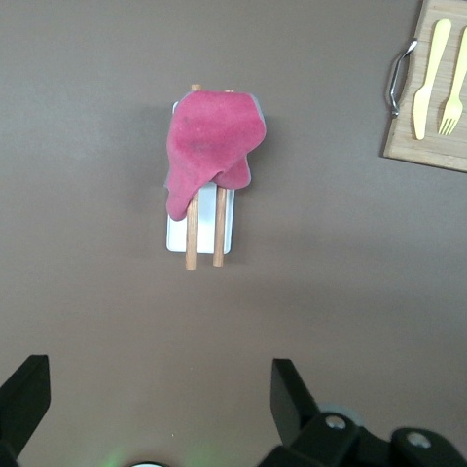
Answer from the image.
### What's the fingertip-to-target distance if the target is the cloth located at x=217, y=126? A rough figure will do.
0.37 metres

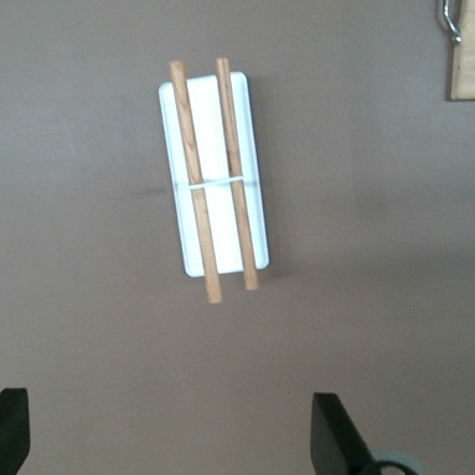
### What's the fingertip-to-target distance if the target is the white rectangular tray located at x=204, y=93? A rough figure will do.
0.45 metres

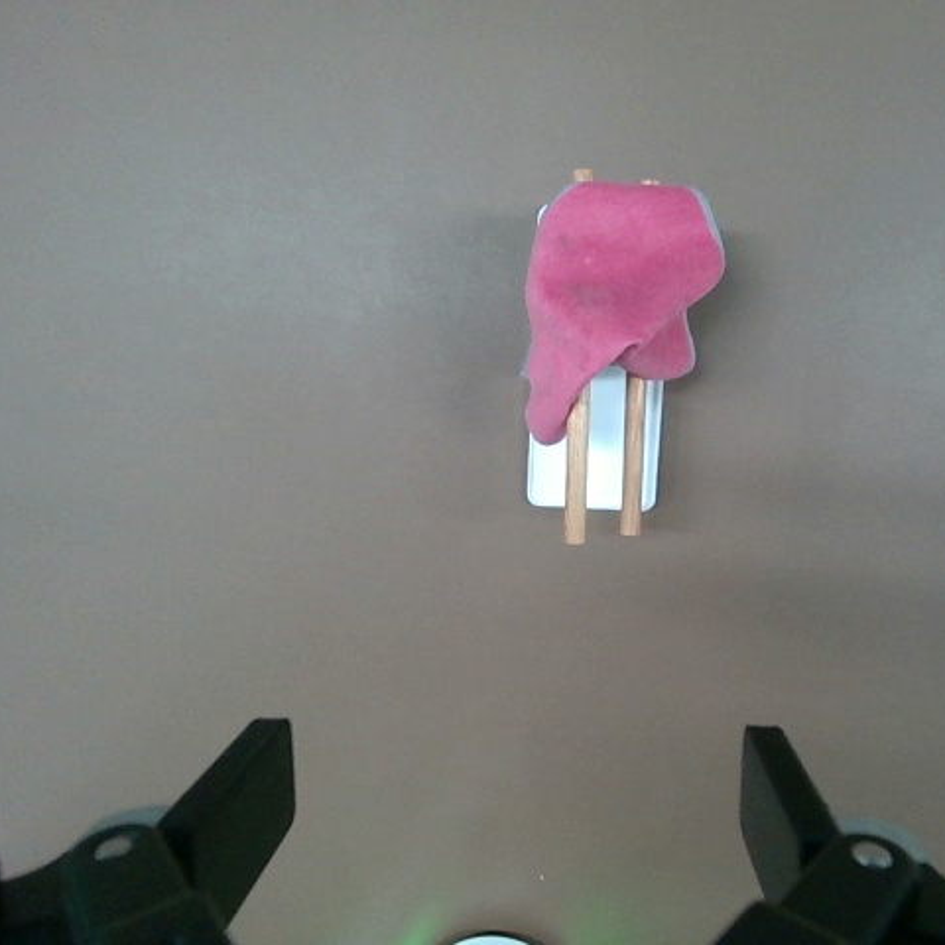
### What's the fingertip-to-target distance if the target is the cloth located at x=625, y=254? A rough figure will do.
0.38 metres

